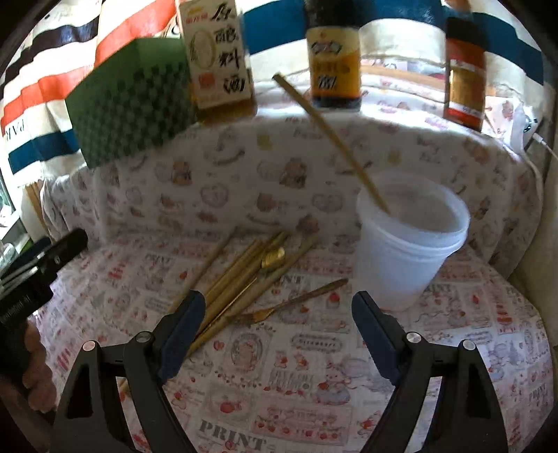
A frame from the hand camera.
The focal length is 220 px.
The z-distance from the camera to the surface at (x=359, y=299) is 0.101 meters.
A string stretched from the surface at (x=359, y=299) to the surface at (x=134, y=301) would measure 0.253 meters.
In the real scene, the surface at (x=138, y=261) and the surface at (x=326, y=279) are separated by 0.264 meters, point to point.
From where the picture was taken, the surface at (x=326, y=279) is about 0.220 meters away.
